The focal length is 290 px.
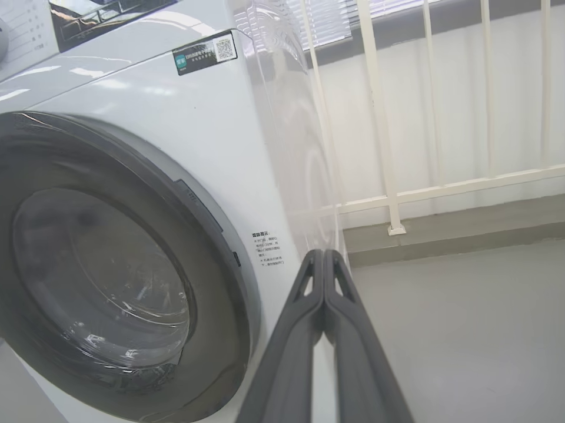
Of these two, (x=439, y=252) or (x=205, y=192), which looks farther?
(x=439, y=252)

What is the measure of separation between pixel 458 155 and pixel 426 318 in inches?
24.09

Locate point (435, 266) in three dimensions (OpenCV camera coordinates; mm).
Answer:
(546, 200, 985)

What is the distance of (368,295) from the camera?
3.093 ft

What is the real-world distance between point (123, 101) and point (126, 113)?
0.042ft

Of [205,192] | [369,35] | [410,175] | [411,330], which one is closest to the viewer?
[205,192]

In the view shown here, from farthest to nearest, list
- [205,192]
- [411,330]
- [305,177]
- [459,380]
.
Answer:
[411,330], [459,380], [305,177], [205,192]

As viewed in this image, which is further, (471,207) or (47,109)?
(471,207)

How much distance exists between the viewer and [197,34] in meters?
0.277

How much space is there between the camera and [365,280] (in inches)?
40.46

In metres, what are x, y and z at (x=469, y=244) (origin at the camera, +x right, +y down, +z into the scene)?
(0.684, 0.121, 0.988)

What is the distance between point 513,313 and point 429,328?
221 mm

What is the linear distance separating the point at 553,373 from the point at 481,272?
0.399m

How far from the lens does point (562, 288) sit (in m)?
0.702

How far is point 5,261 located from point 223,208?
0.361 m

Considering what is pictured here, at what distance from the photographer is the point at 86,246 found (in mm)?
466

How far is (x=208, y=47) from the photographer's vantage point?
0.278 meters

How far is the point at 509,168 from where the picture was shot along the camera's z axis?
97.6cm

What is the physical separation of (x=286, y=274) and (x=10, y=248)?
0.405 meters

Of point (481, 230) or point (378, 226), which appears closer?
point (481, 230)

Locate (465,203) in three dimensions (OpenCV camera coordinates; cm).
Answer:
(75.2, -3.1, 111.3)

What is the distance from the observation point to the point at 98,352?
1.562 feet

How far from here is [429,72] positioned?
3.031 feet
